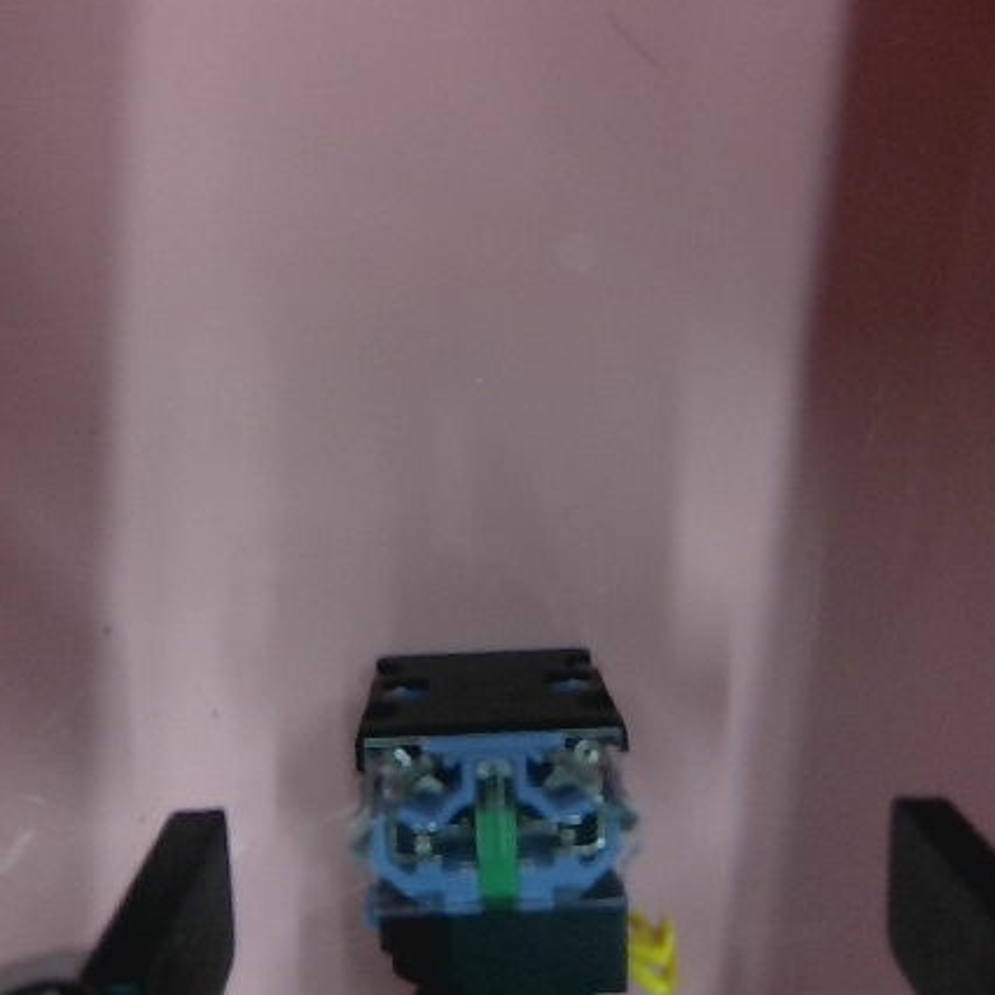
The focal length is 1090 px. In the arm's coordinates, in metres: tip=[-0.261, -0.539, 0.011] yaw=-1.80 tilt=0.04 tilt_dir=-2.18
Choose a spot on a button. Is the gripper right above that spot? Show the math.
Button: at (491, 832)
Spot straight below the gripper: (552, 828)
Gap right in the picture ≈ -0.010 m
Gap up in the picture ≈ 0.011 m
Picture right, in the arm's axes = (cos(yaw), sin(yaw)) = (cos(-1.80), sin(-1.80)) = (-0.227, -0.974)
Picture up, in the arm's axes = (-sin(yaw), cos(yaw)) = (0.974, -0.227)
Move = gap right · picture right + gap up · picture up = -0.010 · (-0.227, -0.974) + 0.011 · (0.974, -0.227) = (0.013, 0.007) m
Target = tip + move = (-0.261, -0.539) + (0.013, 0.007) = (-0.248, -0.532) m
Distance to move = √(0.013² + 0.007²) = 0.015 m
Lined up (within 0.02 m)? 0.015 < 0.02, so yes
